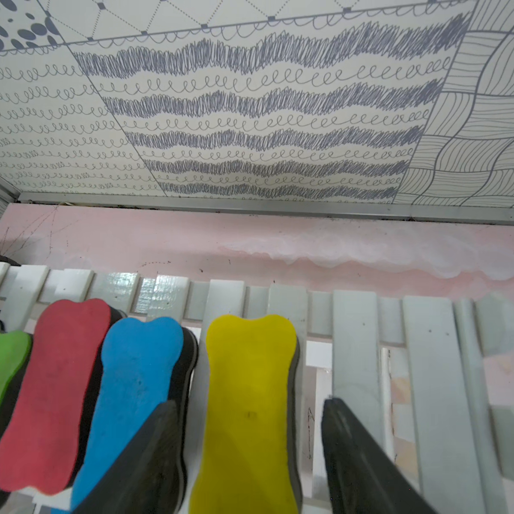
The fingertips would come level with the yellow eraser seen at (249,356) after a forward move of 0.8 inches.
